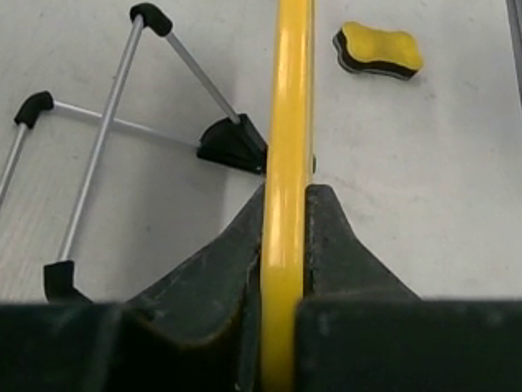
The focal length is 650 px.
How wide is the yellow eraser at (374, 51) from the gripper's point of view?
Somewhere near 3.7 centimeters.
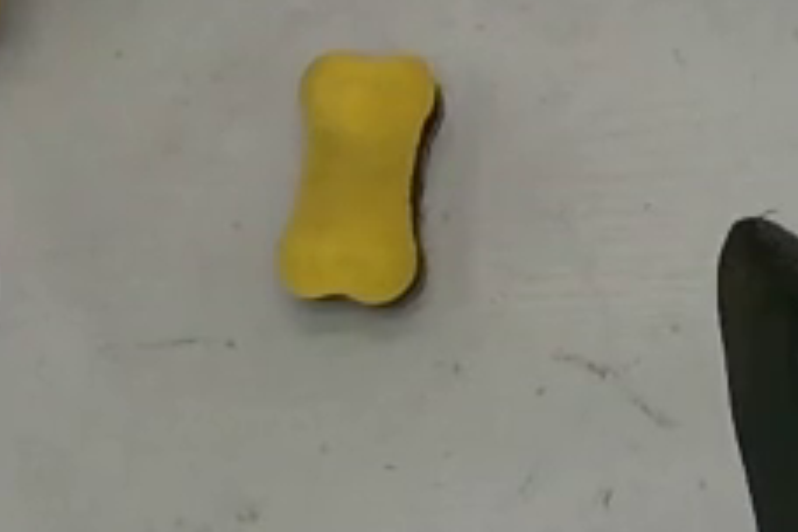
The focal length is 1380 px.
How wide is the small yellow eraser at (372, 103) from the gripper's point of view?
Somewhere near 3.3 centimeters.
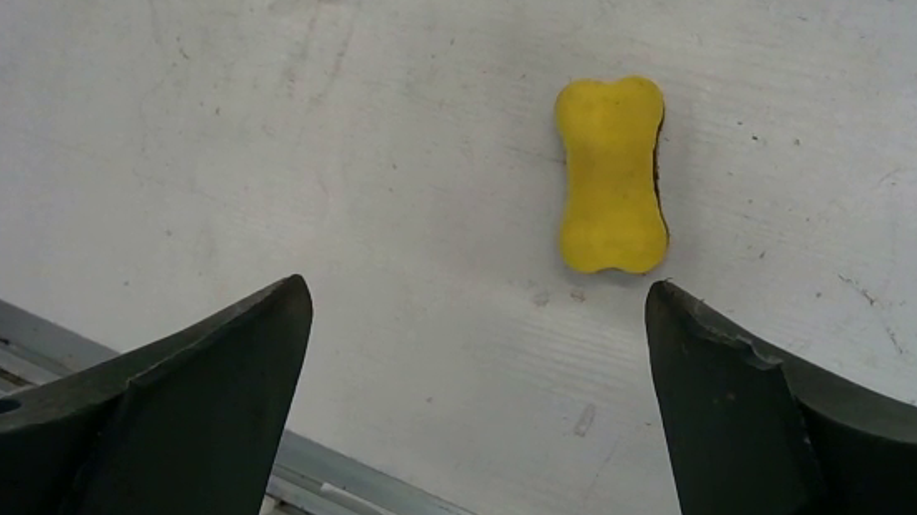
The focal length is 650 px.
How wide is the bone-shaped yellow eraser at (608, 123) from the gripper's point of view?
Somewhere near 3.2 centimeters.
